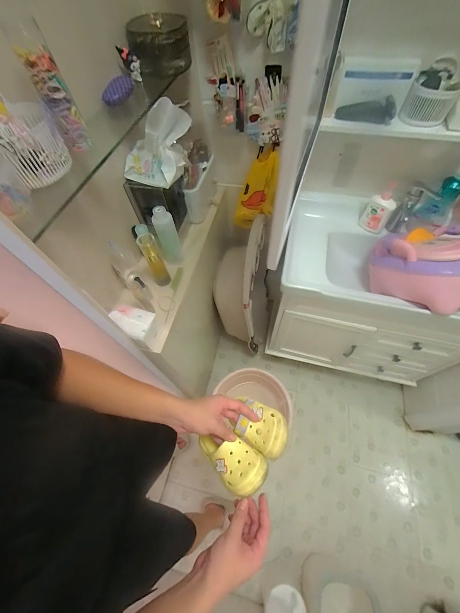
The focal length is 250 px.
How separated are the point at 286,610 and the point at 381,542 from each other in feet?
1.773

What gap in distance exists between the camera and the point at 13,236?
323mm

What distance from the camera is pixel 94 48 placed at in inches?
21.45

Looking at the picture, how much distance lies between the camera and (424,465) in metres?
1.218

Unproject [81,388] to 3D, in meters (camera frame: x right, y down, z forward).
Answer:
(-0.248, 0.136, 0.410)

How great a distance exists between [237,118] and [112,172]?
1.382ft

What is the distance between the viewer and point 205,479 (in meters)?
1.205

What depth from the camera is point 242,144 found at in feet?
2.882

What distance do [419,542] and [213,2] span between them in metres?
1.975

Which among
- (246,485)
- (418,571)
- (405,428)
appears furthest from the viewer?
(405,428)

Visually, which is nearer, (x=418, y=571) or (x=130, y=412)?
(x=130, y=412)

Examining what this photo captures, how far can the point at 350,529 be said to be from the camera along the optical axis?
109.8 centimetres

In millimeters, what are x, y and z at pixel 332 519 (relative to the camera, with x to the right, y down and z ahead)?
(467, 967, 1117)

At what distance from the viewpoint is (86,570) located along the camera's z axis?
363 millimetres

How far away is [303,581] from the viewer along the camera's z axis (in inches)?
40.07

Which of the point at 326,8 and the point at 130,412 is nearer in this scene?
the point at 130,412

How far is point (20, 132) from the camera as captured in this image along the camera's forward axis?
0.356 meters

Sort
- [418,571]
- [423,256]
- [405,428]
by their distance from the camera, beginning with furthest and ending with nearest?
1. [405,428]
2. [418,571]
3. [423,256]

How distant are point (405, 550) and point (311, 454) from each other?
487 mm

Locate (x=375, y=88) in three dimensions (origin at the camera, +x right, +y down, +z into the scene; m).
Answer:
(0.396, -0.592, 0.668)

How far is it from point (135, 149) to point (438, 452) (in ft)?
6.060

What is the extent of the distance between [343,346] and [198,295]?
2.519 feet
